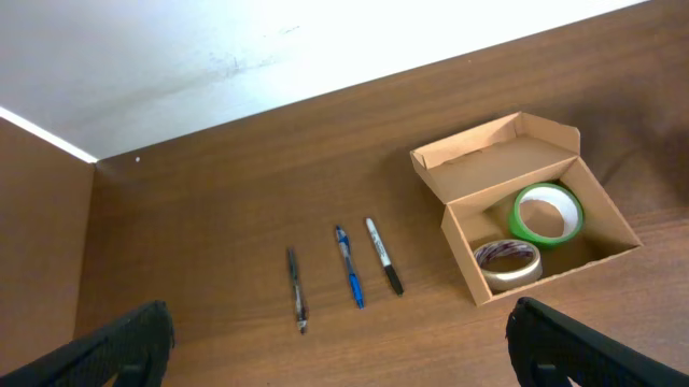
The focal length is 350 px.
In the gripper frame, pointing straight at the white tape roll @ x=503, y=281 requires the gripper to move down.
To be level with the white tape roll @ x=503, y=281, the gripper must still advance 28 cm.
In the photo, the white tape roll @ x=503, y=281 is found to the right of the gripper.
